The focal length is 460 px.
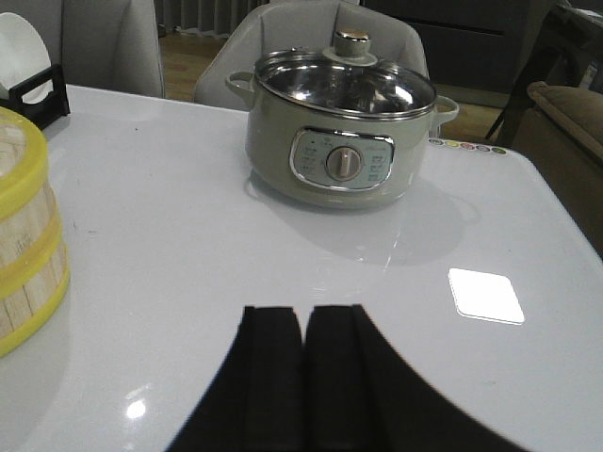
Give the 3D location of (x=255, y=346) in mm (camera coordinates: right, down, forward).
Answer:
(-9, 27, 97)

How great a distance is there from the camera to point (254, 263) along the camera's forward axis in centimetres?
50.1

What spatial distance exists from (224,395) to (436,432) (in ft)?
0.12

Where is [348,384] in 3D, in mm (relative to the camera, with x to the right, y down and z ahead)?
(9, 32, 88)

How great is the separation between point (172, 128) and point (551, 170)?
1.16 metres

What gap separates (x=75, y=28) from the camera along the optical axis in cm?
93.2

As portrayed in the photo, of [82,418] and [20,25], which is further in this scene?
[20,25]

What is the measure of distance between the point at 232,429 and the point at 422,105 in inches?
21.61

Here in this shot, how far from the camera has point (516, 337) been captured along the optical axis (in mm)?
461

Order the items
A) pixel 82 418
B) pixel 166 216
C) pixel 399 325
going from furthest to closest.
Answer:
pixel 166 216 → pixel 399 325 → pixel 82 418

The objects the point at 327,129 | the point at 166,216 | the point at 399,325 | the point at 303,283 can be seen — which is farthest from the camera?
the point at 166,216

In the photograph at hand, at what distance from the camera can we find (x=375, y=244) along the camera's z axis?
55.7 centimetres

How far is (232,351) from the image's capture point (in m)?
0.10

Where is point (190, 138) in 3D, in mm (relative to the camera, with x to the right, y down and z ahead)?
(-168, -119, 724)

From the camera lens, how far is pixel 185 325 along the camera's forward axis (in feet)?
1.38

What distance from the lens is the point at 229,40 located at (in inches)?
36.57

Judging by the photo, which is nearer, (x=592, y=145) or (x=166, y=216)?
(x=166, y=216)

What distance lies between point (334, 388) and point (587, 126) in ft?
4.80

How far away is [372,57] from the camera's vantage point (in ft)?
1.95

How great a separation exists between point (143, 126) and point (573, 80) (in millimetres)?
1611

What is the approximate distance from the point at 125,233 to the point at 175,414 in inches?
9.24

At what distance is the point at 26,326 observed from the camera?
15.12 inches

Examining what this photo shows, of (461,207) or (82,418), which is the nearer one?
(82,418)
